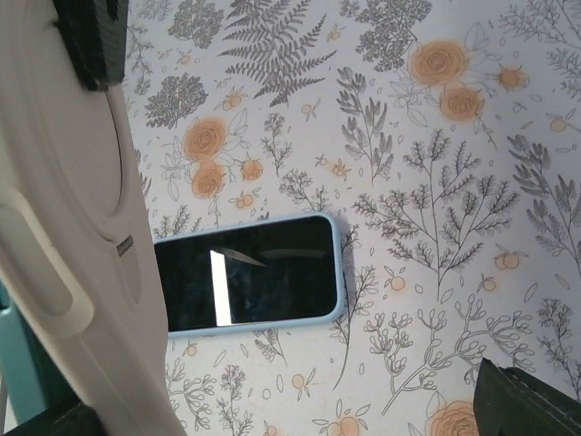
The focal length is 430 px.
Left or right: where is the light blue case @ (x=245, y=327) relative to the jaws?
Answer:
left
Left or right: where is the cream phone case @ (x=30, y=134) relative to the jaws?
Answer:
left
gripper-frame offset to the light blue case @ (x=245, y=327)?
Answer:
left: 46 mm, down: 102 mm, forward: 163 mm
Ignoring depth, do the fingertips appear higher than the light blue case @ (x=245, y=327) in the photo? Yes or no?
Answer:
no
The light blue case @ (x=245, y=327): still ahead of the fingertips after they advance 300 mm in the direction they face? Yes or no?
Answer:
no
